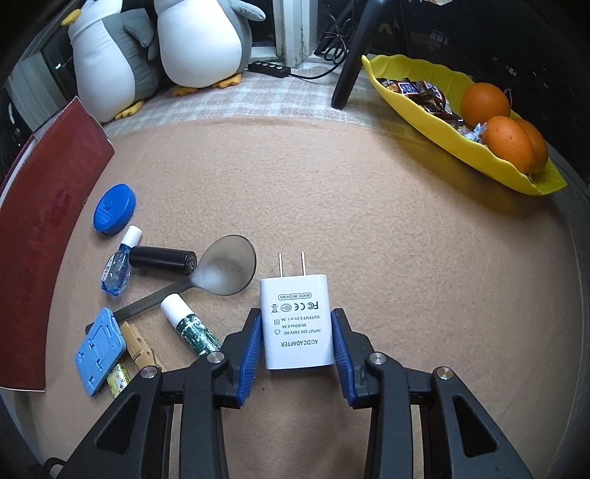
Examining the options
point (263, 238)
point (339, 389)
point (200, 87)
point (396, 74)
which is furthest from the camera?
point (200, 87)

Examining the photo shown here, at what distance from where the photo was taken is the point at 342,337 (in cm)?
9.4

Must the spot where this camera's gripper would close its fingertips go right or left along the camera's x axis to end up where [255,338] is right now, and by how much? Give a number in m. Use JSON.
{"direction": "left", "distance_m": 0.019}

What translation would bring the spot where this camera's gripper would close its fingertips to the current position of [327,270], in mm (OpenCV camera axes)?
(18, -28, 11)

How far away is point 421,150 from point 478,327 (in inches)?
6.52

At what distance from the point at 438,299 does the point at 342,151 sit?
0.139m

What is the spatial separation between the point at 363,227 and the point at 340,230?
0.054 ft

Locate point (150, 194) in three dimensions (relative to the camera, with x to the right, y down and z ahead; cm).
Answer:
(-12.9, -5.5, 16.7)

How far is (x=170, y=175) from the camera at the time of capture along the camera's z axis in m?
0.173

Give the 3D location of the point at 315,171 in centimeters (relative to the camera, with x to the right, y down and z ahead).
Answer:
(1.5, -6.6, 16.8)

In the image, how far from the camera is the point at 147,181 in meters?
0.174

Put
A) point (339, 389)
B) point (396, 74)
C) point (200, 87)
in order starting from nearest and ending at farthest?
point (339, 389) < point (396, 74) < point (200, 87)

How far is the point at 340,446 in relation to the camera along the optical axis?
0.100 meters

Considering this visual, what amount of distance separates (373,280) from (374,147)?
0.123 metres

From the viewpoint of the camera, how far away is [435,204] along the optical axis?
0.516ft

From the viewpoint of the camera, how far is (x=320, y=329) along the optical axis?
106mm

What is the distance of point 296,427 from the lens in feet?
0.346

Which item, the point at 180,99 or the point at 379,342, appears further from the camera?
the point at 180,99

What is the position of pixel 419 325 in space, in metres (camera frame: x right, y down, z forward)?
(0.079, 0.044, 0.125)

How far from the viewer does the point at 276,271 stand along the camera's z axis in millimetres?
141

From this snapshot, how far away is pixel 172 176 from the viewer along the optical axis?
173mm

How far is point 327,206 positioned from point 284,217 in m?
0.031

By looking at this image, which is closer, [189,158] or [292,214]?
[292,214]

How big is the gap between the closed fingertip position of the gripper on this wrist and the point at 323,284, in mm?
30

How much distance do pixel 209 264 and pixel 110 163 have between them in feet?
0.699

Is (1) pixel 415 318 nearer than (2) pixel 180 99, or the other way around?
(1) pixel 415 318

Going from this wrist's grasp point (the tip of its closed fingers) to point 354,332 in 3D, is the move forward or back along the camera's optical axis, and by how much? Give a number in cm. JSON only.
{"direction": "back", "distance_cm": 3.3}
